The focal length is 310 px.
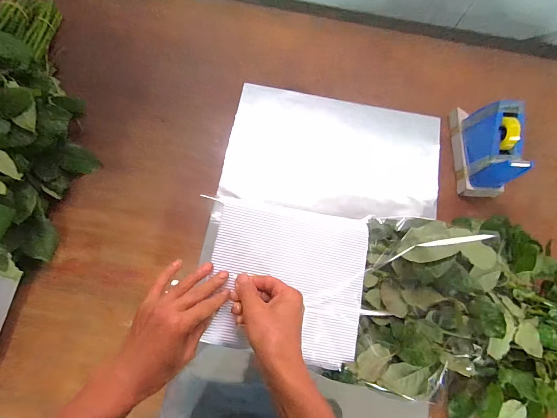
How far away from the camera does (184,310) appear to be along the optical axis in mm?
343

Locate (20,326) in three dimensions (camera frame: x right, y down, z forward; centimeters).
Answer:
(-43.0, 19.6, 50.3)

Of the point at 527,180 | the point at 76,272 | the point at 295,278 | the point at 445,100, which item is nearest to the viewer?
the point at 295,278

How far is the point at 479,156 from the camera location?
0.578m

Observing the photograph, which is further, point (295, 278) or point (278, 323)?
point (295, 278)

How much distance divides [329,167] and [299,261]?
0.915ft

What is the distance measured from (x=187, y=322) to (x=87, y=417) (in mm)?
120

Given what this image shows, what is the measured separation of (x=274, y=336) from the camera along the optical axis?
1.068 feet

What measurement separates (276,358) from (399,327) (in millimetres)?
207

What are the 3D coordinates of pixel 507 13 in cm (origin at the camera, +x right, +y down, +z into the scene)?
(53.5, -45.6, 76.6)

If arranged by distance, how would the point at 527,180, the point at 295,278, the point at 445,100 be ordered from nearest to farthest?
the point at 295,278
the point at 527,180
the point at 445,100

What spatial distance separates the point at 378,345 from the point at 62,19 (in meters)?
0.905

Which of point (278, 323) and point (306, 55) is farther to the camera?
point (306, 55)

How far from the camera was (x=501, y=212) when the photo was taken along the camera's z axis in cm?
60.1

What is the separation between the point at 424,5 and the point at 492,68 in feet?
0.729

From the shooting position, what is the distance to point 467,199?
0.622 metres

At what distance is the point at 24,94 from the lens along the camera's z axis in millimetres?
463

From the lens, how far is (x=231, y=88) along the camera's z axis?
668 millimetres

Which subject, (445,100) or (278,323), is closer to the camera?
(278,323)

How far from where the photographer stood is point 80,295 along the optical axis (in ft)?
1.731

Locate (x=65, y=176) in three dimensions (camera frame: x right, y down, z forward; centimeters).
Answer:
(-39.2, -5.9, 56.1)

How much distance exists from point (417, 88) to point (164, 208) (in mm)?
587

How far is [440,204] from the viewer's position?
2.037 feet
